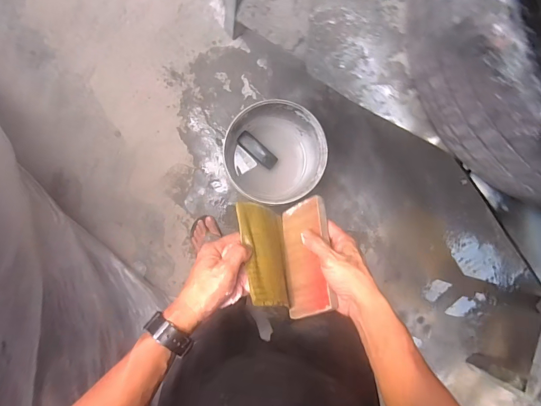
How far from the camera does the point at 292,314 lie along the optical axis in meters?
0.501

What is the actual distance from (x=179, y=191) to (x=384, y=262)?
80.1cm

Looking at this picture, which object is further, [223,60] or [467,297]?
[467,297]

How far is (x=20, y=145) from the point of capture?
1.178 meters

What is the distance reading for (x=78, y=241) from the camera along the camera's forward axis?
1.104m

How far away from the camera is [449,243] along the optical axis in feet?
4.560

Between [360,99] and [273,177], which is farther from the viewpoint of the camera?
[273,177]

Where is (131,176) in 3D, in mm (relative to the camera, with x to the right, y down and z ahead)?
(-496, -97, 1276)

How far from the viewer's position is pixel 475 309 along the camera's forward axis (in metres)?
1.405

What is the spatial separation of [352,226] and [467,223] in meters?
0.456

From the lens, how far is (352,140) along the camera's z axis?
130.6cm

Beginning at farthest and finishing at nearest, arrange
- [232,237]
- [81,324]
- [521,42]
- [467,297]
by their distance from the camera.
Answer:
1. [467,297]
2. [81,324]
3. [232,237]
4. [521,42]

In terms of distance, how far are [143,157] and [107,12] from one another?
516 mm

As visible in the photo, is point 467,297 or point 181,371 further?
point 467,297

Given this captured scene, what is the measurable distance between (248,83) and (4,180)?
2.633ft

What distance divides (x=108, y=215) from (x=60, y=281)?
325 millimetres

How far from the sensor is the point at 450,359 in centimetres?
135.2

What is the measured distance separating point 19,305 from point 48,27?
0.953 metres

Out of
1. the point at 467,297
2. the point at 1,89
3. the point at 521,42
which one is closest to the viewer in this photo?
the point at 521,42

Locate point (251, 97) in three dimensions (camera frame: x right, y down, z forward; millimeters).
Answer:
(-69, -389, 1284)

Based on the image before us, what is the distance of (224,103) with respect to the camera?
128.3 centimetres

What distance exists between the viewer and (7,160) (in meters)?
0.869

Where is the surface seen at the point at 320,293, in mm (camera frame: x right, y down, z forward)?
(67, 119, 475)
